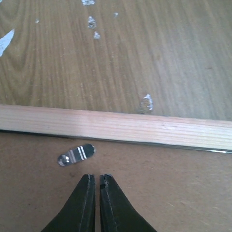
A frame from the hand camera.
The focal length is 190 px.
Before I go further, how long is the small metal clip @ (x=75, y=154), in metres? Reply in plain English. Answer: Measured along its longest side, the small metal clip @ (x=75, y=154) is about 0.023 metres.
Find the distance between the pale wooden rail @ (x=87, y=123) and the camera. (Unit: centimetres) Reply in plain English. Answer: Looking through the camera, the pale wooden rail @ (x=87, y=123) is about 10.3 centimetres away.
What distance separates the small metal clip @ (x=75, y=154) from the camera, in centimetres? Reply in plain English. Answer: Measured from the camera, the small metal clip @ (x=75, y=154) is 11.0 centimetres away.
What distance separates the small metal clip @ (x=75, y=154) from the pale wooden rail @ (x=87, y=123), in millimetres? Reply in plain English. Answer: The real-world distance between the small metal clip @ (x=75, y=154) and the pale wooden rail @ (x=87, y=123) is approximately 21 millimetres.
